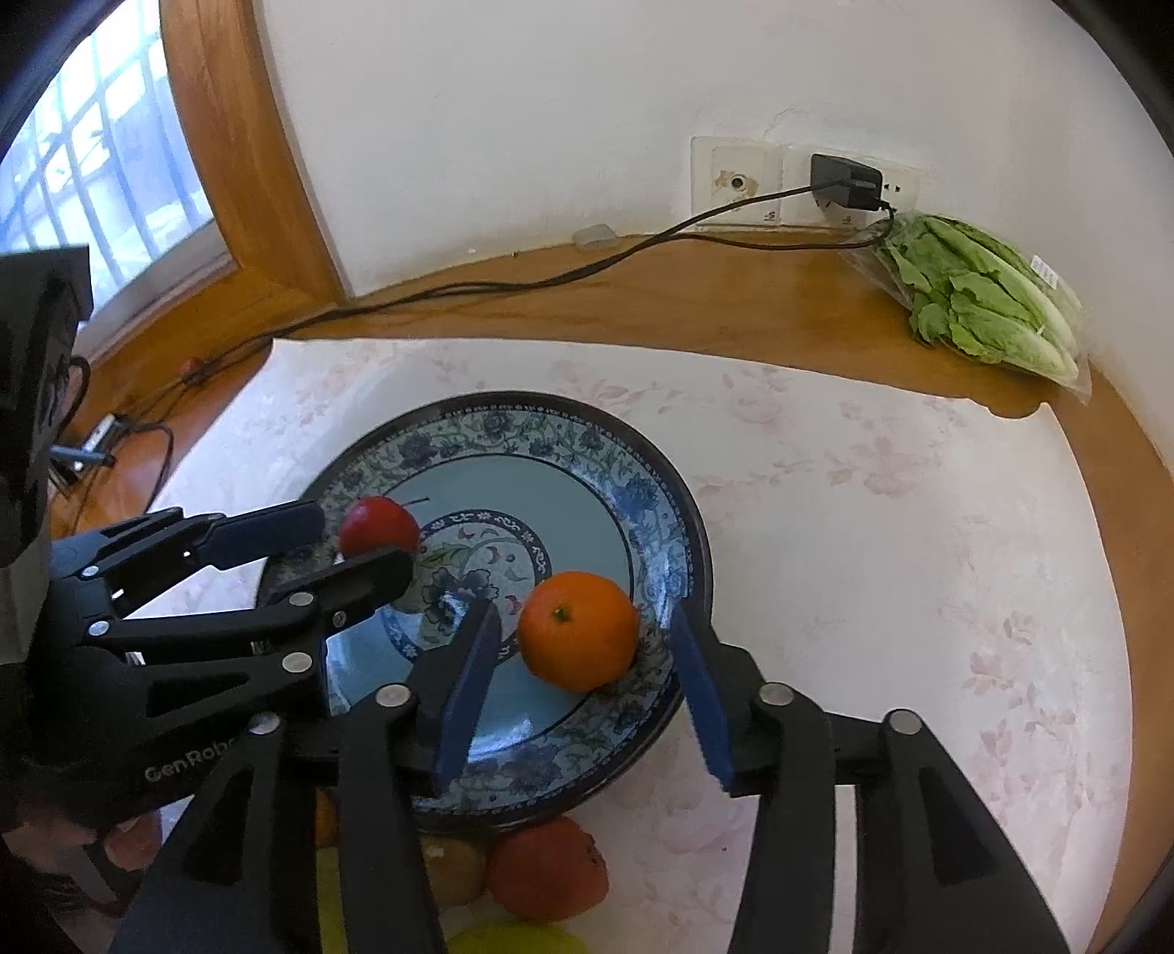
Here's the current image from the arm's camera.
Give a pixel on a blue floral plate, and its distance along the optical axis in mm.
(514,426), 197 millimeters
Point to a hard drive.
There isn't a hard drive in this view.
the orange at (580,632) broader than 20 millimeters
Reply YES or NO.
YES
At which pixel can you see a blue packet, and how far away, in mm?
I can't spot any blue packet.
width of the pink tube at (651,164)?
I can't tell, because I don't see any pink tube.
